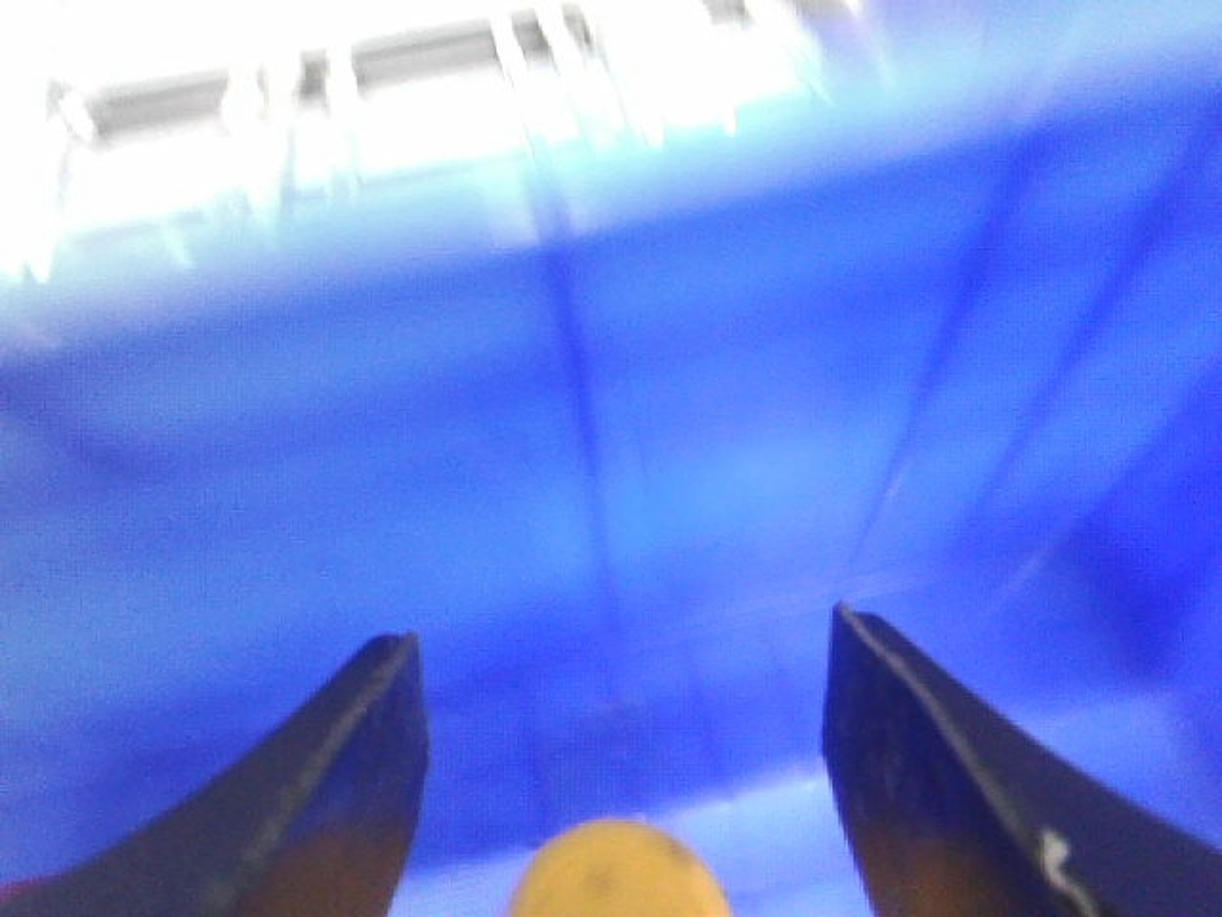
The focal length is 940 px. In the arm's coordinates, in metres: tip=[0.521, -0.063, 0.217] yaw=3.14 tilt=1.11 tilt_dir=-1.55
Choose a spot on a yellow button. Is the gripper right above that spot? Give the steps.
Yellow button: at (613, 868)
Going straight down, the gripper lands at: (656, 897)
Gap right in the image: about -0.008 m
Gap up in the image: about 0.005 m
Image right, in the arm's axes = (cos(yaw), sin(yaw)) = (cos(3.14), sin(3.14)) = (-1.000, 0.002)
Image up, in the arm's axes = (-sin(yaw), cos(yaw)) = (-0.002, -1.000)
Move = gap right * image right + gap up * image up = -0.008 * (-1.000, 0.002) + 0.005 * (-0.002, -1.000) = (0.008, -0.005) m
New position = tip + move = (0.521, -0.063) + (0.008, -0.005) = (0.529, -0.068) m
Length of the move = sqrt(0.008^2 + (-0.005)^2) = 0.009 m
Lined up (within 0.02 m)? 0.009 < 0.02, so yes
